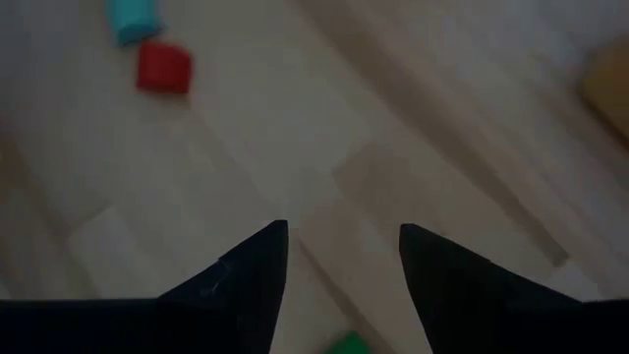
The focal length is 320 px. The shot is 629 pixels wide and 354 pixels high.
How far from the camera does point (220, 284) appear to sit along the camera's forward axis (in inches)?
2.51

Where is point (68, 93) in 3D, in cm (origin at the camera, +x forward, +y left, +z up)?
(24.8, 19.5, 6.7)

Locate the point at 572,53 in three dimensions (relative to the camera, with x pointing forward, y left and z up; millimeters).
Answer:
(242, -194, 96)

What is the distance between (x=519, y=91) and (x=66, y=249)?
0.35 metres

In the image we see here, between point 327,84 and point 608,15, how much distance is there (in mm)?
222

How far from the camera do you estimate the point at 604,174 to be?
0.750 ft

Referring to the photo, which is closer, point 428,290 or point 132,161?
point 428,290

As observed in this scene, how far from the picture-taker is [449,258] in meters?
0.08

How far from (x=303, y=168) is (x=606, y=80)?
0.696 ft

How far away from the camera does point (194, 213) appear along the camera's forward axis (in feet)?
0.76

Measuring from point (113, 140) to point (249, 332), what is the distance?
0.23m

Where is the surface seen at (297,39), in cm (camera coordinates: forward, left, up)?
(24.9, 1.6, 10.8)

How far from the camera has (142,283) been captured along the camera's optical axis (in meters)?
0.23

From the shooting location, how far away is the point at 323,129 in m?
0.24

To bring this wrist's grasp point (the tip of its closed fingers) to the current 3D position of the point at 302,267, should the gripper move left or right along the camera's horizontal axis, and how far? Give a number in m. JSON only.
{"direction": "left", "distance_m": 0.021}

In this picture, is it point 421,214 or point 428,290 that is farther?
point 421,214

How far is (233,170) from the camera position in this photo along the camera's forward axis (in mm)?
236

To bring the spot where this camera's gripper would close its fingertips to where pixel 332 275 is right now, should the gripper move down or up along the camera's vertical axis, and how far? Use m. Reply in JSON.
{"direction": "down", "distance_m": 0.049}

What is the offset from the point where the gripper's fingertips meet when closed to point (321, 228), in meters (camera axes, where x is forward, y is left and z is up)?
(0.119, 0.007, -0.016)

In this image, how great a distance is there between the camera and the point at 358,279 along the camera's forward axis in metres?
0.22

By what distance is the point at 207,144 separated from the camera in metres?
0.24

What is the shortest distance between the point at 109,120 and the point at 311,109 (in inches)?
6.09

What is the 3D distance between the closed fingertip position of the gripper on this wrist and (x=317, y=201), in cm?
12.2
